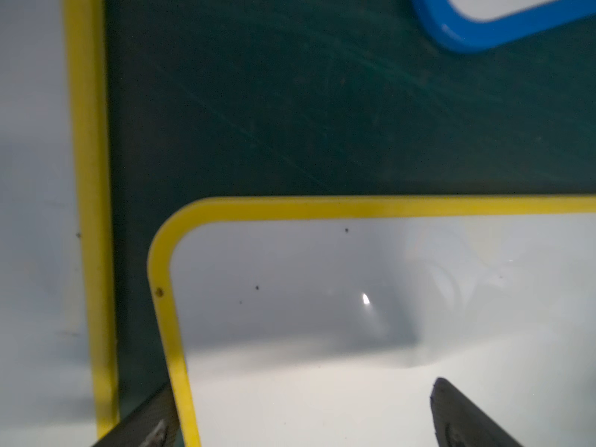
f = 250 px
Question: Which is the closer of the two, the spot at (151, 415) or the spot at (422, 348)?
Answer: spot at (151, 415)

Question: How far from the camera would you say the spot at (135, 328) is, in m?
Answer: 0.083

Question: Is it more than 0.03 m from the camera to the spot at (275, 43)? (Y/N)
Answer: Y

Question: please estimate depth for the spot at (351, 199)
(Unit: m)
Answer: 0.078

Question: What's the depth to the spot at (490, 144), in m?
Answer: 0.077

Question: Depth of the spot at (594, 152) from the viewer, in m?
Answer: 0.082

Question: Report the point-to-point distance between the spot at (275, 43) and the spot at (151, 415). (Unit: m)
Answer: 0.101

